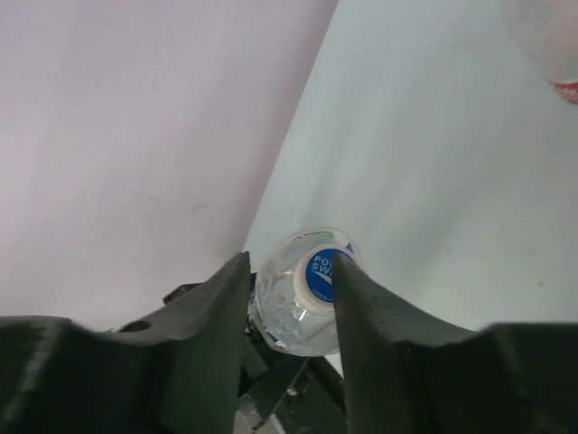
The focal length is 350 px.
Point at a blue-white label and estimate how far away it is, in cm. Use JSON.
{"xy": [320, 266], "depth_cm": 16.5}
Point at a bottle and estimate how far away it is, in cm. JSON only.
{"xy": [292, 311], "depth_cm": 18.1}
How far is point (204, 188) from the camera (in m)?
0.81
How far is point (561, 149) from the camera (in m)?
0.36
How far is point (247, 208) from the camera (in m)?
0.88
